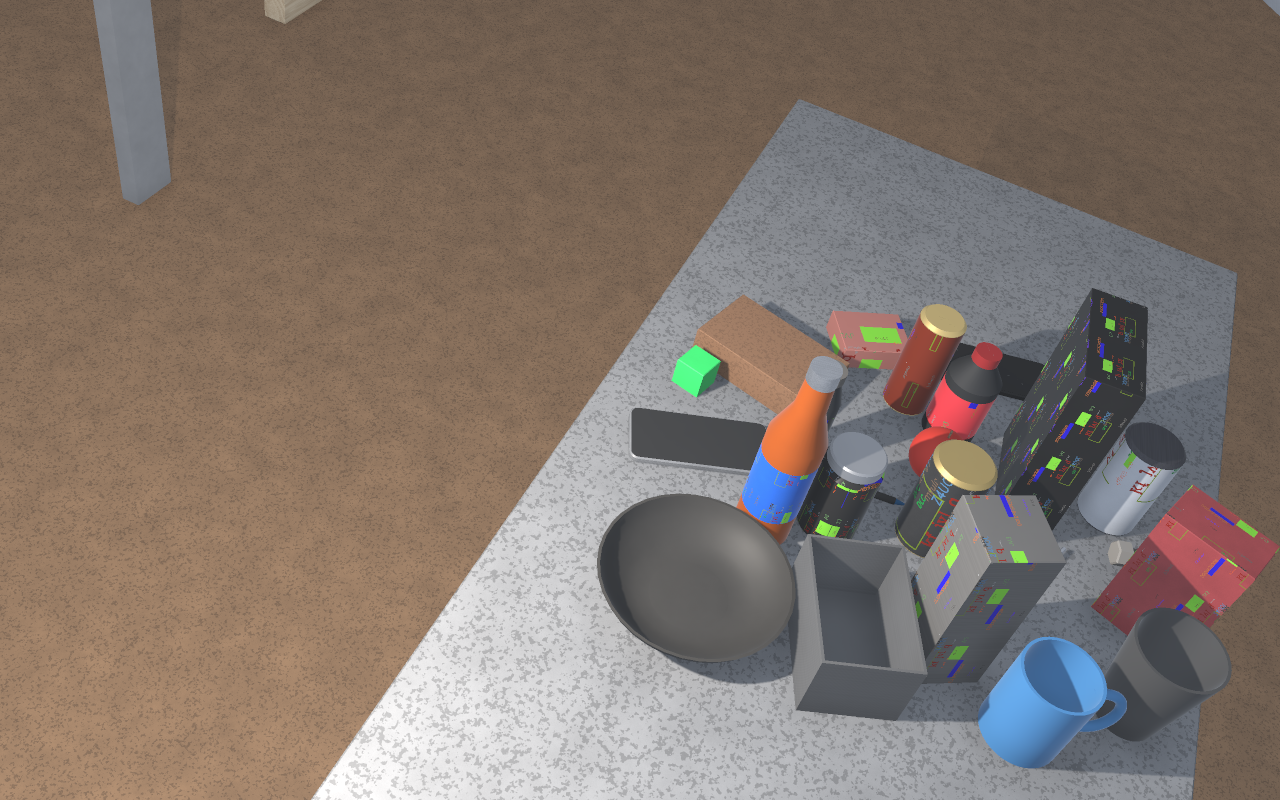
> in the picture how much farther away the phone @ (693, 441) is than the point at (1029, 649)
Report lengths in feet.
Behind the point at (1029, 649), at a greater camera distance, sits the phone @ (693, 441), by 0.7 feet.
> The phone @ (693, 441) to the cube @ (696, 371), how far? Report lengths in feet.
The phone @ (693, 441) and the cube @ (696, 371) are 0.3 feet apart.
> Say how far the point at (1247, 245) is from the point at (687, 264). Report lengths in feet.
The estimated distance from the point at (687, 264) to the point at (1247, 245) is 8.2 feet.
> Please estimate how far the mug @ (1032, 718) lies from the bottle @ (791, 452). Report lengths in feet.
Going straight from the mug @ (1032, 718) to the bottle @ (791, 452) covers 1.0 feet.
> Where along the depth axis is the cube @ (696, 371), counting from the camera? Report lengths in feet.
The range from the camera to the cube @ (696, 371) is 4.3 feet.
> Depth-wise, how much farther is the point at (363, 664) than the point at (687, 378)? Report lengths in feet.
Along the optical axis, the point at (363, 664) is offset behind the point at (687, 378) by 2.0 feet.
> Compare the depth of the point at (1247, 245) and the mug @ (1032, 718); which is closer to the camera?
When the point at (1247, 245) and the mug @ (1032, 718) are compared by distance to the camera, the closer is the mug @ (1032, 718).
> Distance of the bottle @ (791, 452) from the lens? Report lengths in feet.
The distance between the camera and the bottle @ (791, 452) comes out to 3.6 feet.
